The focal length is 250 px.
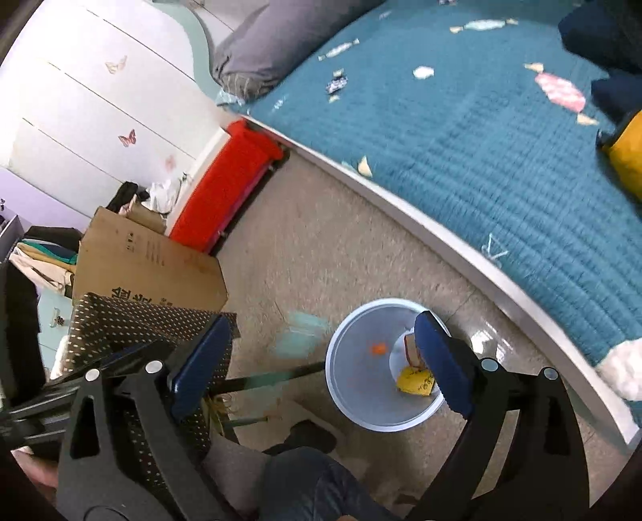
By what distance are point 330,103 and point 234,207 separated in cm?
100.9

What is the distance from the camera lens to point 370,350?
1.809 feet

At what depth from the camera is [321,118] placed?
0.495 m

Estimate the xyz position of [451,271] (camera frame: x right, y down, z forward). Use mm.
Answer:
(355, 59, 611)

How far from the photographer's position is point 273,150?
129.3 centimetres

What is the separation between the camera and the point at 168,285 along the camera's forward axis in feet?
3.381

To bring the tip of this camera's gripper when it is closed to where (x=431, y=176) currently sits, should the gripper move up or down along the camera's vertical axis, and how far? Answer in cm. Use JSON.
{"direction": "up", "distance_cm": 12.5}

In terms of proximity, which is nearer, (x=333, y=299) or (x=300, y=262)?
(x=333, y=299)

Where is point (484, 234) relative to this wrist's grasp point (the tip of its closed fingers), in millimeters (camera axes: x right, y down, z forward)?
(166, -52, 86)

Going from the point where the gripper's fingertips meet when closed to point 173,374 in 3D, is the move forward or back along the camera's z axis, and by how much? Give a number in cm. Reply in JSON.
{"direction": "back", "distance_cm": 6.4}

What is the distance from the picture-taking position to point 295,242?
105.0 cm

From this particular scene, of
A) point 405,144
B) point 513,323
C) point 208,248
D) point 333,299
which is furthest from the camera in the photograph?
point 208,248

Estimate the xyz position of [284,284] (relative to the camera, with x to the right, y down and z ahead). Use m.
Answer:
(-0.150, 0.142, 1.001)

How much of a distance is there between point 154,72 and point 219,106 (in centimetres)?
52.6

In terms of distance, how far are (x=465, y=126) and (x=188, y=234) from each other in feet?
4.592

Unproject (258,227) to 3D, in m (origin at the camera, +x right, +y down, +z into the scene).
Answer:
(-0.336, -0.121, 1.288)

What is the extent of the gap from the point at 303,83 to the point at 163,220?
3.699ft

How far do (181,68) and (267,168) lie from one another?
2.942 feet

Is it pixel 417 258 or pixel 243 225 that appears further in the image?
pixel 243 225

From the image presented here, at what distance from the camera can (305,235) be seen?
3.363 feet

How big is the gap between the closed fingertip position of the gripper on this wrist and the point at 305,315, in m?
0.771

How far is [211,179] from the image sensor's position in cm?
120.2

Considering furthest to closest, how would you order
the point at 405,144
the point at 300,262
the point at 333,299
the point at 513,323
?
the point at 300,262
the point at 333,299
the point at 513,323
the point at 405,144

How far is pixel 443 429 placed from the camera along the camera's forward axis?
0.452 metres

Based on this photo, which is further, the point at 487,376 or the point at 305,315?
the point at 305,315

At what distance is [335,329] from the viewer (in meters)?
0.777

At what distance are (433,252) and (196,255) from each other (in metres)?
1.223
